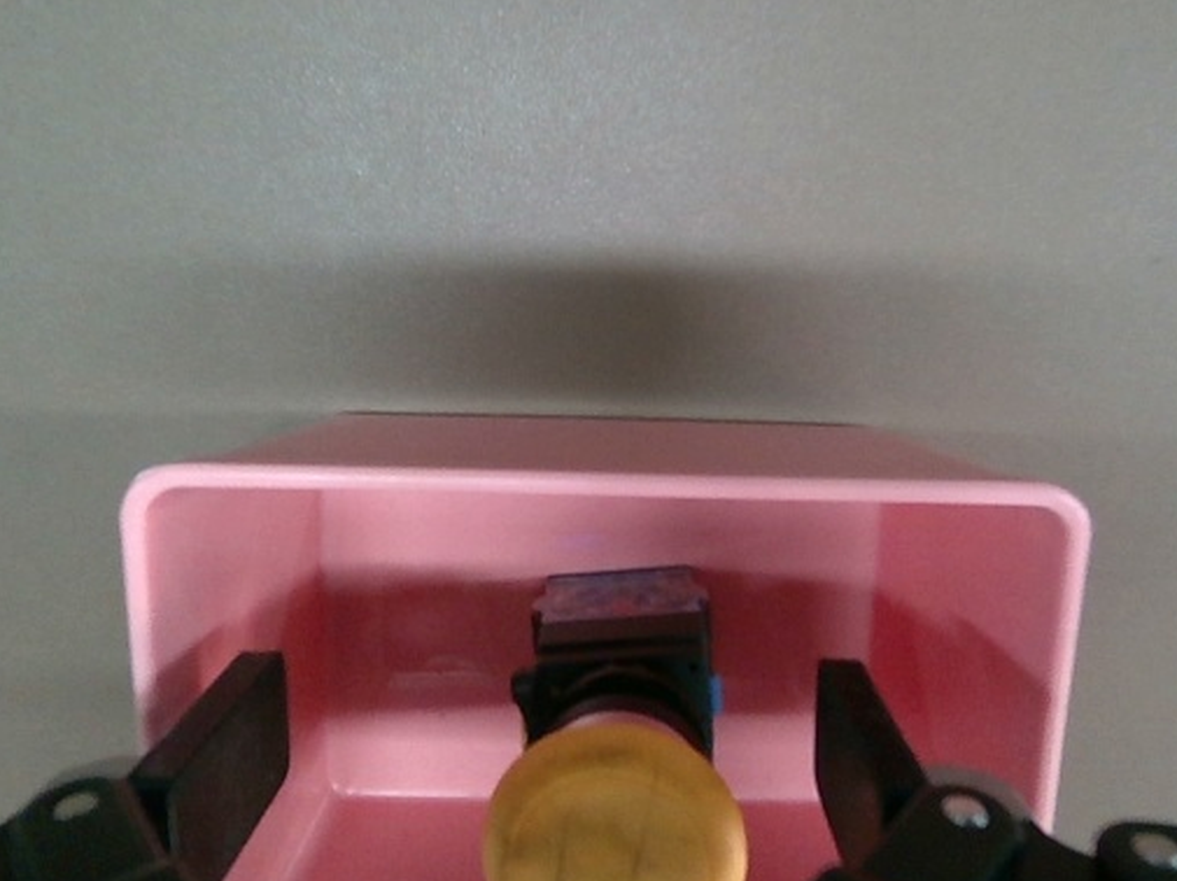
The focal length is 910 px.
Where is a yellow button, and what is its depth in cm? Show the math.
Location: (609, 816)
Opposite edges: (490, 815), (739, 815)
Size in the image = 739 - 490 = 249 px
Real size ≈ 3.6 cm
Depth = focal length × real size / size in the image = 910 × 3.6 / 249 = 13.2 cm
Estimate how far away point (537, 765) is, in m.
0.131
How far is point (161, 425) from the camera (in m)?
0.201
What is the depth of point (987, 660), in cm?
16.3
